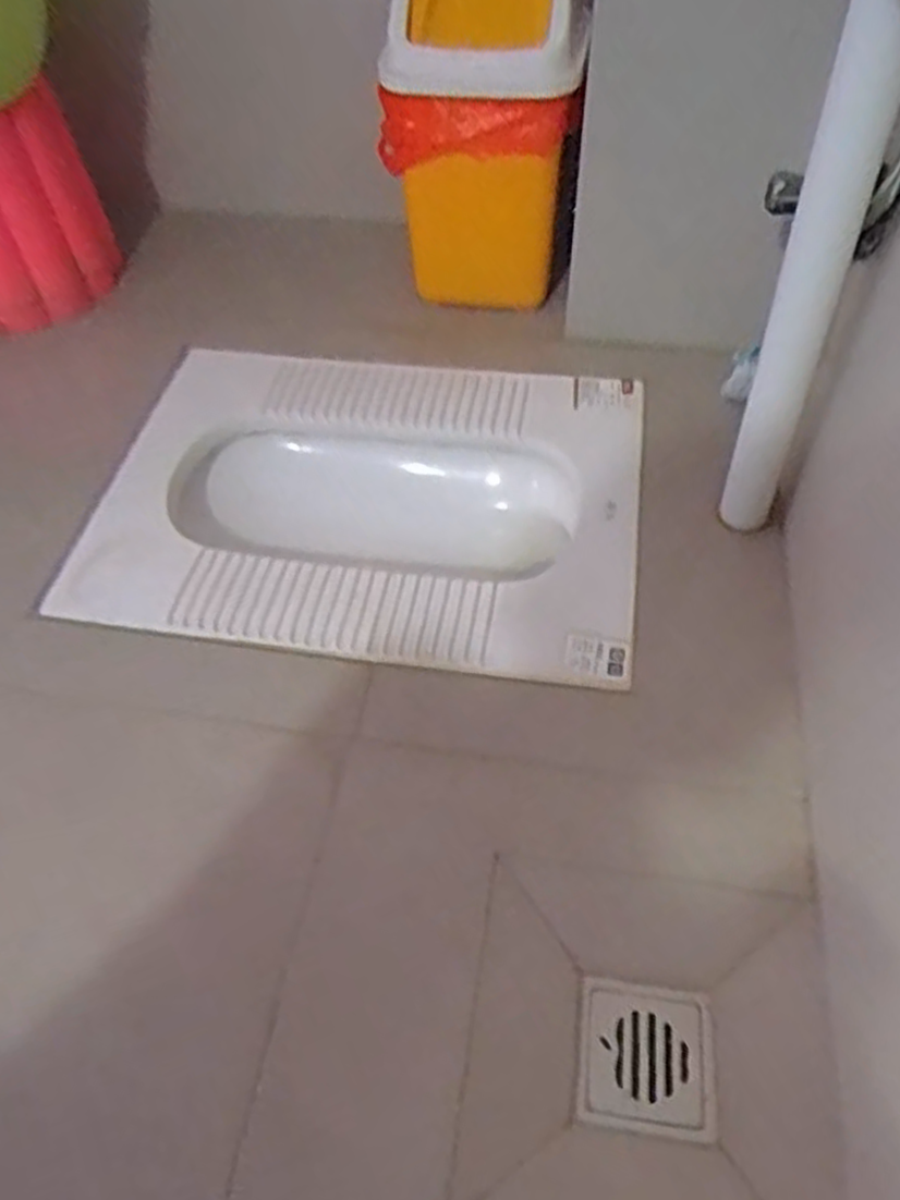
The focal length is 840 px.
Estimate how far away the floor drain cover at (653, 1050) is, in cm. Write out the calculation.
Endpoints: (647, 986), (647, 1133)
True size ≈ 10.5 cm
Apparent size = 1133 - 986 = 147 px
Distance from the camera = focal length * true size / apparent size = 840 * 10.5 / 147 = 60.0 cm
